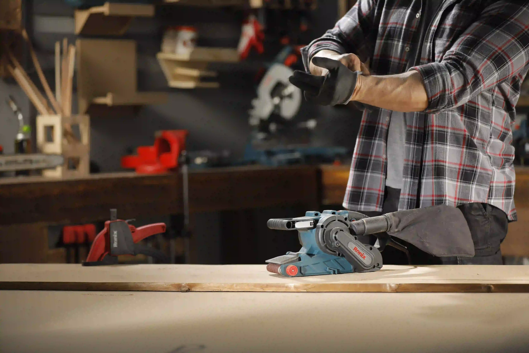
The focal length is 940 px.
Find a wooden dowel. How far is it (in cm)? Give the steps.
Position in the image: (41, 74)
Endpoints: (22, 30), (58, 114)
Span in pixels = sqrt((58 - 22)^2 + (114 - 30)^2) = 91 px
Actual span: about 38.1 cm
Distance = focal length * actual span / span in pixels = 940 * 38.1 / 91 = 393.6 cm
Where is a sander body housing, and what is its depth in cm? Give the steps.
Position in the image: (325, 246)
Endpoints: (268, 260), (378, 249)
Span in pixels = sqrt((378 - 268)^2 + (260 - 249)^2) = 111 px
Actual span: about 28.1 cm
Distance = focal length * actual span / span in pixels = 940 * 28.1 / 111 = 238.0 cm
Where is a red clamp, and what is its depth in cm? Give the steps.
Position in the image: (122, 241)
Endpoints: (90, 250), (165, 231)
Span in pixels = sqrt((165 - 90)^2 + (250 - 231)^2) = 77 px
Actual span: about 21.5 cm
Distance = focal length * actual span / span in pixels = 940 * 21.5 / 77 = 262.5 cm
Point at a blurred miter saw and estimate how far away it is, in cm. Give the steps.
Position in the image: (282, 122)
Endpoints: (269, 67), (293, 163)
Span in pixels = sqrt((293 - 269)^2 + (163 - 67)^2) = 99 px
Actual span: about 47.9 cm
Distance = focal length * actual span / span in pixels = 940 * 47.9 / 99 = 454.8 cm
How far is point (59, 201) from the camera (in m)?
3.692
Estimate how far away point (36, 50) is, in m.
4.060
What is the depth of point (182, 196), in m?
4.050
